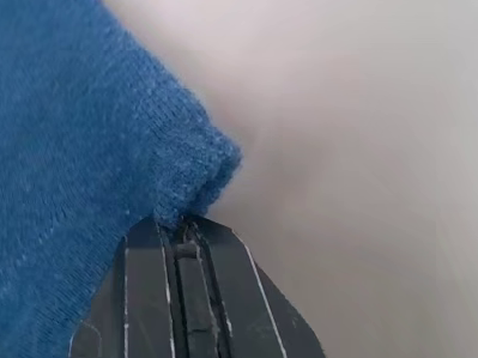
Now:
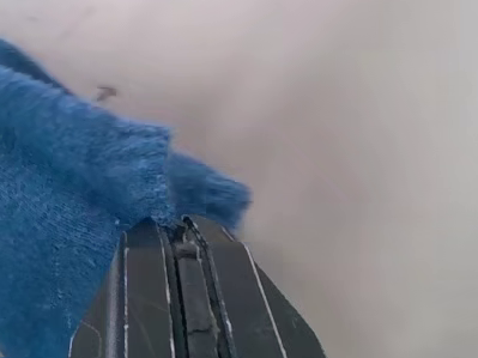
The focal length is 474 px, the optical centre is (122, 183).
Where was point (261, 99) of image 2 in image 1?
hidden
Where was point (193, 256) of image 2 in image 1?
on the gripper
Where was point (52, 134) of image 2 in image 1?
moved
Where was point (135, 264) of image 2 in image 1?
on the gripper
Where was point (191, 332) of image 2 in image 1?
on the gripper
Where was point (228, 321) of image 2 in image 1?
on the gripper
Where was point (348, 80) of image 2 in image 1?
[344, 247]
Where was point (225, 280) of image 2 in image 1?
on the gripper
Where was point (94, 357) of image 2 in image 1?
on the gripper
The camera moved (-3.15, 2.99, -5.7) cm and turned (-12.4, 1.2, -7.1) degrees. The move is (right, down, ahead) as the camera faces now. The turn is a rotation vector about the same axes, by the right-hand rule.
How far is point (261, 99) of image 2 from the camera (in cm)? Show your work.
In image 1: hidden, so can't triangulate
Depth ≈ 15.4 cm
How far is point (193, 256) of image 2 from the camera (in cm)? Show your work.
In image 1: it moves with the camera, so can't triangulate
Depth ≈ 7.5 cm
